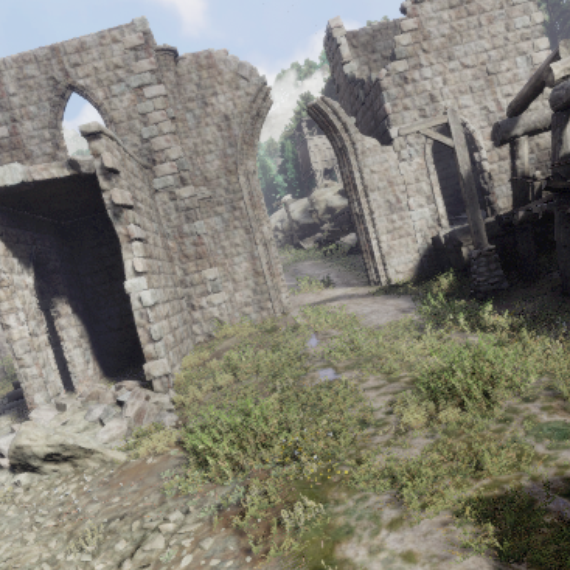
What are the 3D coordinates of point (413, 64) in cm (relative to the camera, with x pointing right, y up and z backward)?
(439, 750, -1769)

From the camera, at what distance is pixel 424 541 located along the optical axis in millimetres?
4436

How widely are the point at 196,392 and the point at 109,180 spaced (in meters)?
5.46

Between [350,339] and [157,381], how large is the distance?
4638mm

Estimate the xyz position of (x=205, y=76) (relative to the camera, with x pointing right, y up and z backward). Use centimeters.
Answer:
(-271, 698, -1728)

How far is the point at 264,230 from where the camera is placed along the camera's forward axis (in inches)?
684

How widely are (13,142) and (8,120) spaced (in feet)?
2.32

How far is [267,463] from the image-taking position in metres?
6.89

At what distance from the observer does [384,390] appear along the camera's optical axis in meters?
8.31

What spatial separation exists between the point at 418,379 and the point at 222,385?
4.25 meters

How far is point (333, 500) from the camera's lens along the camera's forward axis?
5562mm

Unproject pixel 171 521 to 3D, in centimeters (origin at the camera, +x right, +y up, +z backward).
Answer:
(-144, -300, -608)

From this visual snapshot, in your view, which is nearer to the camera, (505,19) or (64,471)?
(64,471)

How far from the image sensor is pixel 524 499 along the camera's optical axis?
180 inches

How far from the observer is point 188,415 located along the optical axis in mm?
9851

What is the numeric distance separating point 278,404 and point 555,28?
54575mm

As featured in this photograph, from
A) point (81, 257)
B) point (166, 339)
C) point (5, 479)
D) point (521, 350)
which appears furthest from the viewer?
point (81, 257)

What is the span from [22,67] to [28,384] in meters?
10.9

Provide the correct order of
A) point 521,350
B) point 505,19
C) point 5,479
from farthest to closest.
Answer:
point 505,19 → point 5,479 → point 521,350

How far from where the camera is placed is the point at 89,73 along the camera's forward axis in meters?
16.7

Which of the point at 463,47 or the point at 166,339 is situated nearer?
the point at 166,339

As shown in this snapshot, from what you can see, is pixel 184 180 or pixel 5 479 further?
pixel 184 180

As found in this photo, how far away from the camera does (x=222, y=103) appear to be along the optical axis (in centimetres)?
1733
